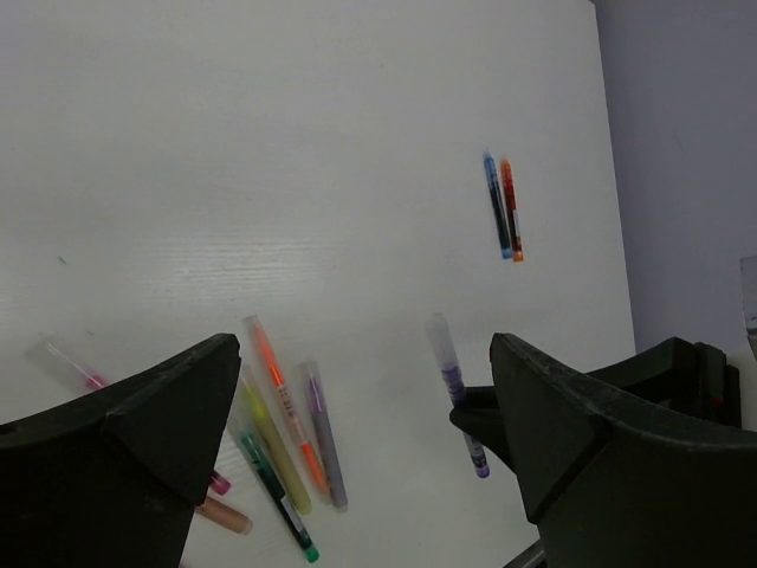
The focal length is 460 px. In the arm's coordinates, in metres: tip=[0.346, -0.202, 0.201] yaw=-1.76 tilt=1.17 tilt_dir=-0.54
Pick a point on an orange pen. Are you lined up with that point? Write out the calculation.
Orange pen: at (256, 334)
Where the gripper would land, going straight down: (190, 352)
Error right in the image ~ 0.043 m
Error up in the image ~ 0.013 m
Image right, in the arm's axes = (cos(yaw), sin(yaw)) = (cos(-1.76), sin(-1.76)) = (-0.188, -0.982)
Image up, in the arm's axes = (-sin(yaw), cos(yaw)) = (0.982, -0.188)
Move = error right * image right + error up * image up = 0.043 * (-0.188, -0.982) + 0.013 * (0.982, -0.188) = (0.005, -0.045) m
New position = tip + move = (0.346, -0.202) + (0.005, -0.045) = (0.351, -0.247) m
Length of the move = sqrt(0.005**2 + (-0.045)**2) = 0.045 m
Lined up (within 0.02 m)? 0.045 >= 0.02, so no
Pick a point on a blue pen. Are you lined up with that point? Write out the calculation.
Blue pen: at (490, 166)
Where the gripper would land, going straight down: (190, 352)
Error right in the image ~ 0.299 m
Error up in the image ~ 0.203 m
Image right, in the arm's axes = (cos(yaw), sin(yaw)) = (cos(-1.76), sin(-1.76)) = (-0.188, -0.982)
Image up, in the arm's axes = (-sin(yaw), cos(yaw)) = (0.982, -0.188)
Move = error right * image right + error up * image up = 0.299 * (-0.188, -0.982) + 0.203 * (0.982, -0.188) = (0.143, -0.332) m
New position = tip + move = (0.346, -0.202) + (0.143, -0.332) = (0.489, -0.534) m
Length of the move = sqrt(0.143**2 + (-0.332)**2) = 0.361 m
Lined up (within 0.02 m)? 0.361 >= 0.02, so no
